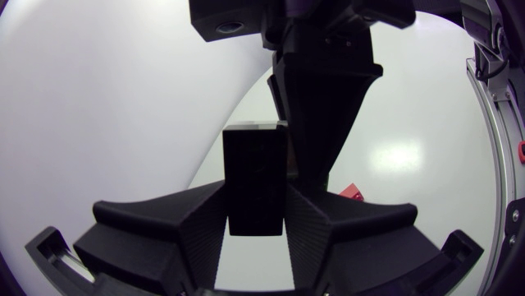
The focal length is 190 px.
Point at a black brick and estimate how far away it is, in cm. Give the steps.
Location: (256, 164)
Endpoints: (225, 181), (284, 179)
Apparent size = sqrt((284 - 225)**2 + (181 - 179)**2) = 59 px
Physical size ~ 2.9 cm
Distance = focal length * physical size / apparent size = 190 * 2.9 / 59 = 9.3 cm
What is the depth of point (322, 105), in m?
0.09
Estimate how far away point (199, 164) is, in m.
0.75
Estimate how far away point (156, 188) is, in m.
0.62
